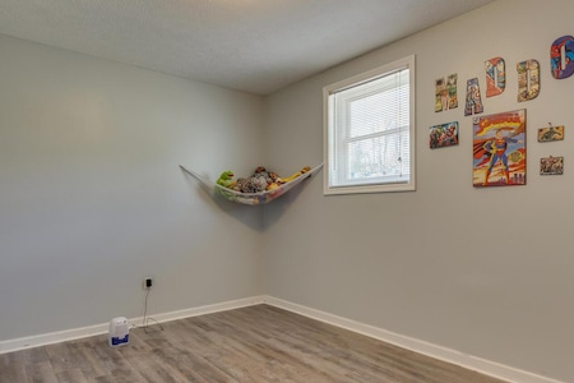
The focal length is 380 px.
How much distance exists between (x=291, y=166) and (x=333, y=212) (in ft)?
2.75

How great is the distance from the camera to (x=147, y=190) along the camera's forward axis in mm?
3735

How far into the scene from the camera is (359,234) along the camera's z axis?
343 cm

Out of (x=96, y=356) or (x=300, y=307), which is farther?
(x=300, y=307)

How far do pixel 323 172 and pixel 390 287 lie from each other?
1.31 meters

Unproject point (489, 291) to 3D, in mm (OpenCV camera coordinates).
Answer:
(1358, 675, 2515)

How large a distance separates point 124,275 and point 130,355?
0.91 metres

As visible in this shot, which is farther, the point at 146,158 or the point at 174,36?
the point at 146,158

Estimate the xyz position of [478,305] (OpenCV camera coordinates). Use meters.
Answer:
(1.32, 0.78, 2.56)

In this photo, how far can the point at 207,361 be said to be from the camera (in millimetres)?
2709

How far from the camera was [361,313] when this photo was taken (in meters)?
3.37

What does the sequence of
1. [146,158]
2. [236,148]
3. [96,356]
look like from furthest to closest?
[236,148]
[146,158]
[96,356]

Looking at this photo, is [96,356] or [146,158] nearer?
[96,356]

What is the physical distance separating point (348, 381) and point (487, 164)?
1.70 m

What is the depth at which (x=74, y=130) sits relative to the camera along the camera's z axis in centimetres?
337

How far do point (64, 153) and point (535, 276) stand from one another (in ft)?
12.1

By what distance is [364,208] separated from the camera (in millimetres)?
3396

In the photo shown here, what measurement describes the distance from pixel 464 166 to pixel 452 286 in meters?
0.86

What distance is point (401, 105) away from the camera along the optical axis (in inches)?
126

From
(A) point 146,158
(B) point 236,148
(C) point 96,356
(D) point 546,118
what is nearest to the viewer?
(D) point 546,118

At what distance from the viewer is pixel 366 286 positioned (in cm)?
333

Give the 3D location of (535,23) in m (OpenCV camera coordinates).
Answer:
(1.53, -1.03, 2.39)

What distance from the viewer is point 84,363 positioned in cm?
269
